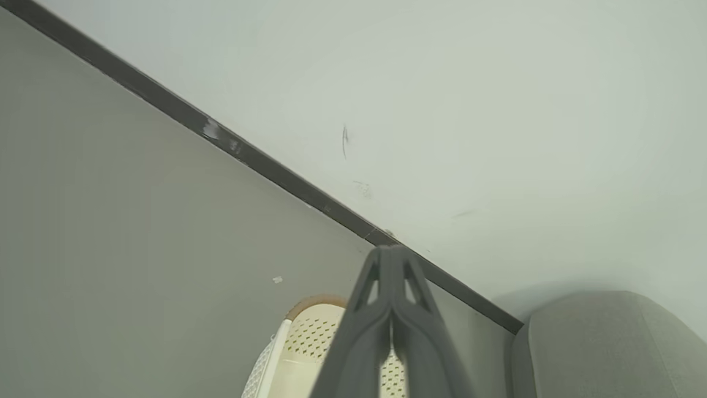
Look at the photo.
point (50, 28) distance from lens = 60.3 cm.
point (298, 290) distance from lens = 58.0 cm.
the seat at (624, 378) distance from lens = 49.4 cm.
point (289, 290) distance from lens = 57.0 cm.
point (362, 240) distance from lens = 71.8 cm.
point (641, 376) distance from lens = 47.8 cm.
